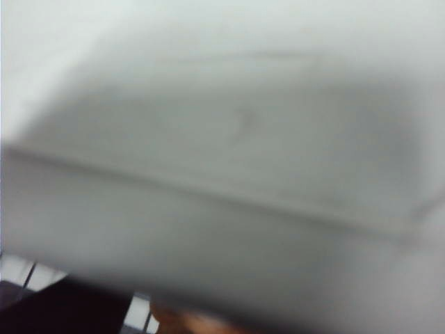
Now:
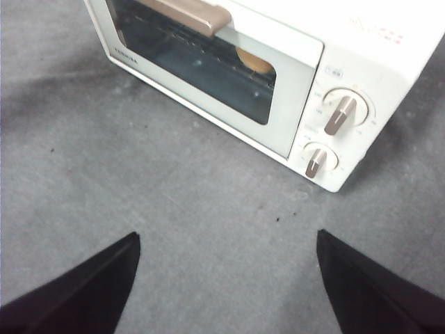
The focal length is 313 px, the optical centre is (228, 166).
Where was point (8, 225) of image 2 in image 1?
out of view
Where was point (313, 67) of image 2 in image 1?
out of view
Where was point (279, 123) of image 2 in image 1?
out of view
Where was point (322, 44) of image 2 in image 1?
out of view
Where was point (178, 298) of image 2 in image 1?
out of view
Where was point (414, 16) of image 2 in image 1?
out of view
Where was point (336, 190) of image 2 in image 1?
out of view
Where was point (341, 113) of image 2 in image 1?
out of view
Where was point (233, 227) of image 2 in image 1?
out of view
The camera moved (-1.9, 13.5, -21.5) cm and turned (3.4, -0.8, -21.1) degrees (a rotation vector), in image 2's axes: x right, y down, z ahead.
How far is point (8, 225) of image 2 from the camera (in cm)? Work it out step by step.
Match in image 1: out of view, so can't triangulate
Estimated depth ≈ 35.5 cm
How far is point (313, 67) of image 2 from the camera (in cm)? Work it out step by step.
Match in image 1: out of view, so can't triangulate
Estimated depth ≈ 24.5 cm
